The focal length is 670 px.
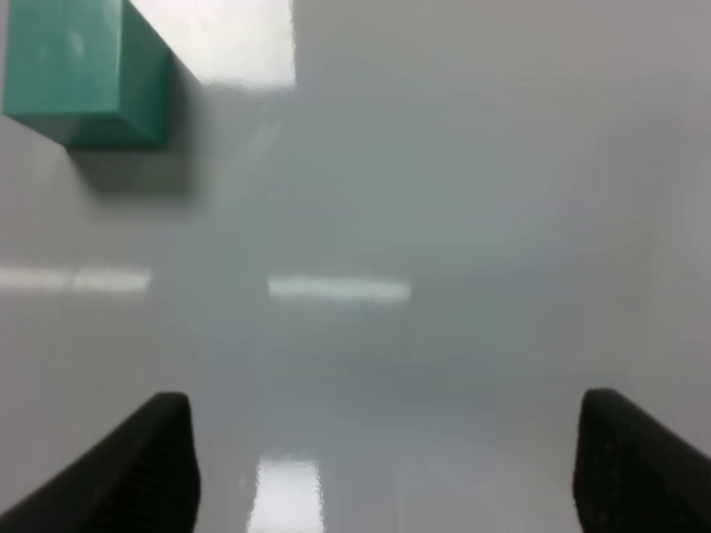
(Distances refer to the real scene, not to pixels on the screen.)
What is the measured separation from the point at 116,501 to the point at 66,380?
0.223 m

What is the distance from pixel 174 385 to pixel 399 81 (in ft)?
0.526

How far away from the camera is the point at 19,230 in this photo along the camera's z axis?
28.8 cm

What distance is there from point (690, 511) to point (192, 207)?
23.8 centimetres

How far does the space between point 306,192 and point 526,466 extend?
151mm

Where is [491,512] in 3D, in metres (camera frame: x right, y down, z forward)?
(0.058, 0.106, 0.295)

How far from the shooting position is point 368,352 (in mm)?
293

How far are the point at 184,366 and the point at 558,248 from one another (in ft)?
0.549

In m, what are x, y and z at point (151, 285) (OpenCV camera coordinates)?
(-0.088, 0.008, 0.291)

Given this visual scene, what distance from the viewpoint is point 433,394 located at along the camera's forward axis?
294 millimetres

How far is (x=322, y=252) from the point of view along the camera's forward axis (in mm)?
288

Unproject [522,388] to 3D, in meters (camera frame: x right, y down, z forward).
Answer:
(0.071, 0.052, 0.293)

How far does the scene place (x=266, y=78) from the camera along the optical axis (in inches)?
10.92

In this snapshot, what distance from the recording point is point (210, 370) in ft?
0.963

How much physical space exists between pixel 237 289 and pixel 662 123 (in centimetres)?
19.1

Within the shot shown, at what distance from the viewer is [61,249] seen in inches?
11.36

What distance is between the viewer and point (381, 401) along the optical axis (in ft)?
0.966

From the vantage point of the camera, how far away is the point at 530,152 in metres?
0.283
